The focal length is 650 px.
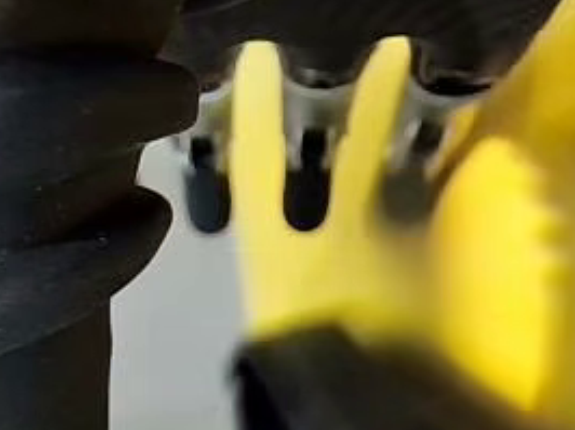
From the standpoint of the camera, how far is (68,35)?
0.173 feet

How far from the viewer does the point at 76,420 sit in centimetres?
7.1

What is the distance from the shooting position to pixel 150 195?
0.243ft

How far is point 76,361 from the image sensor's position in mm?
69

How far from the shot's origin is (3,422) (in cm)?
6.3

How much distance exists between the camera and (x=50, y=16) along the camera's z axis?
0.164 feet

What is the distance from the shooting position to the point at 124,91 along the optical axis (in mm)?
58

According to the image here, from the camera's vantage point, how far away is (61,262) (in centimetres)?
5.9
